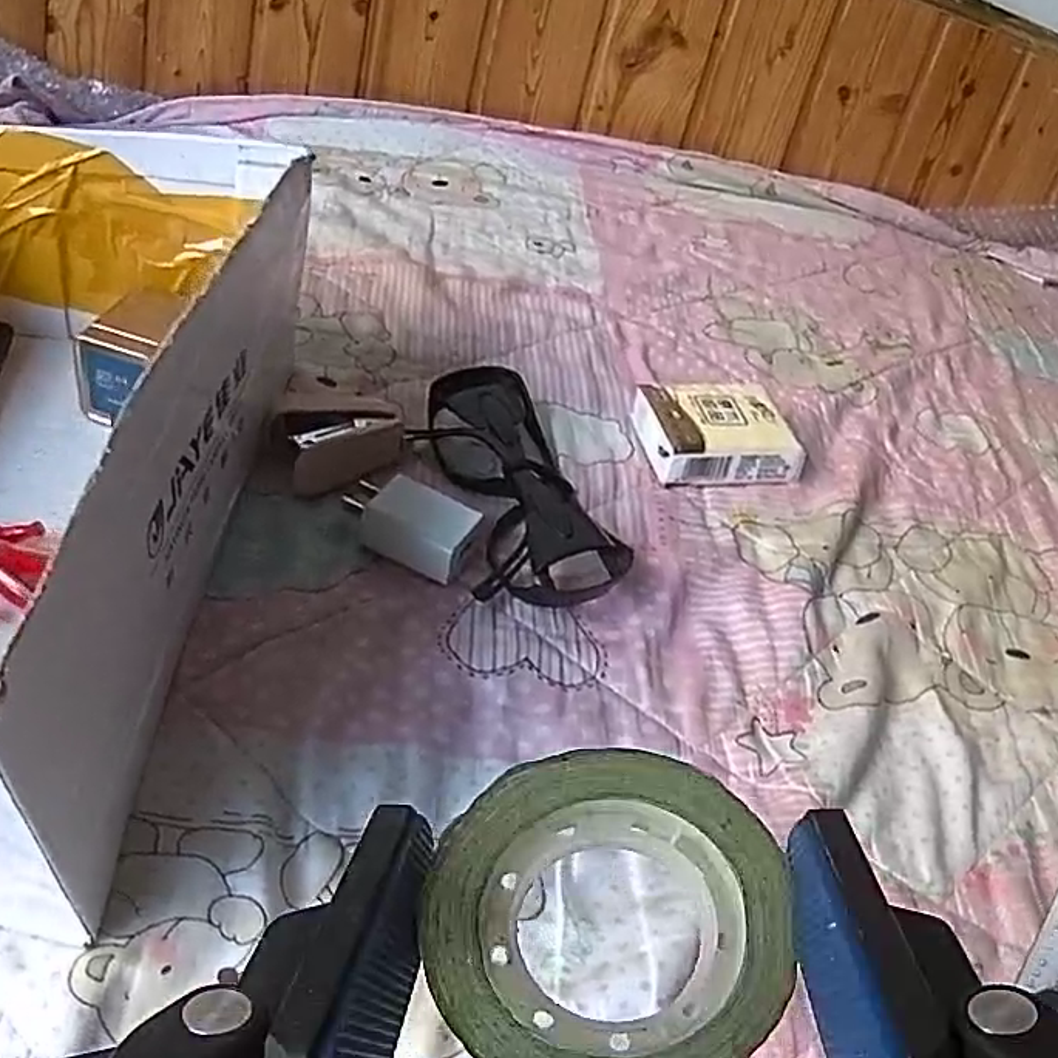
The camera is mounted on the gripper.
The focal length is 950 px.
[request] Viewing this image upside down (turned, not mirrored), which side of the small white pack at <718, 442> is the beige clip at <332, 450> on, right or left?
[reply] right
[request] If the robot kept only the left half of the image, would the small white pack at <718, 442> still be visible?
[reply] no
